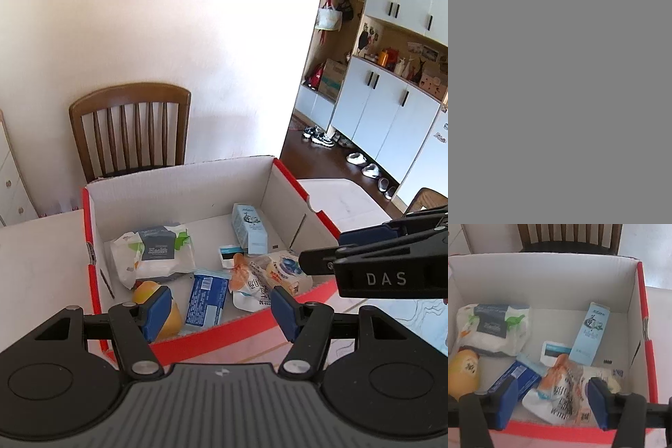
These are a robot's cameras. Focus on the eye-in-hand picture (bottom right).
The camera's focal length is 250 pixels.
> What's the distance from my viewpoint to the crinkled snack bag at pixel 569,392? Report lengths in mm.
303
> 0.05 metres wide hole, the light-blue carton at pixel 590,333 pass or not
yes
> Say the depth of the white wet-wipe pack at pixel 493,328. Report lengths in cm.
33.9
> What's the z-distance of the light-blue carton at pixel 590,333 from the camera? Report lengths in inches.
12.6
